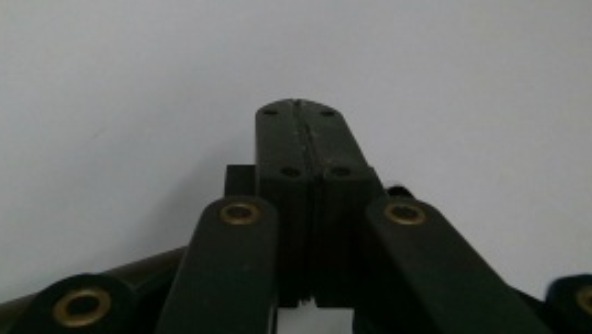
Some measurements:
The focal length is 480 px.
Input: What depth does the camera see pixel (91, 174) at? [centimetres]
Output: Approx. 12.2 cm
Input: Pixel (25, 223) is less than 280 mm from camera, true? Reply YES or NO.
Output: YES
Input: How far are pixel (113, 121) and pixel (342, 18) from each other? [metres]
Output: Approx. 0.083 m
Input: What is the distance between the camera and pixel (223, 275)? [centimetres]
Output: Approx. 6.1 cm
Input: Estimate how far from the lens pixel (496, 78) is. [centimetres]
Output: Approx. 16.0 cm
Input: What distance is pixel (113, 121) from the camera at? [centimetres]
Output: Approx. 13.0 cm
